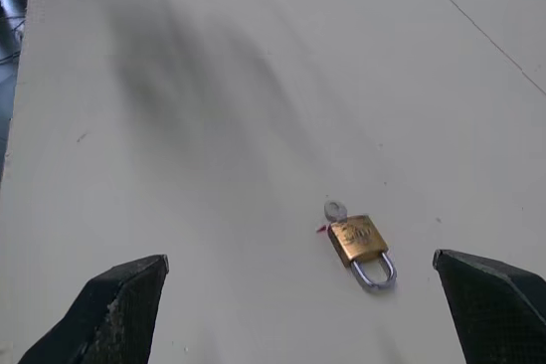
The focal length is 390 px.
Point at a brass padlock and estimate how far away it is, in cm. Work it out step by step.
Position in the image: (359, 244)
Edges: (345, 218), (383, 288)
Span in the image = sqrt((383 - 345)^2 + (288 - 218)^2) = 80 px
Real span ≈ 4.0 cm
Depth = focal length * real span / span in the image = 390 * 4.0 / 80 = 19.5 cm
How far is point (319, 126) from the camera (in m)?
0.256
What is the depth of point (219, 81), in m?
0.274
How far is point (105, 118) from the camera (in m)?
0.243
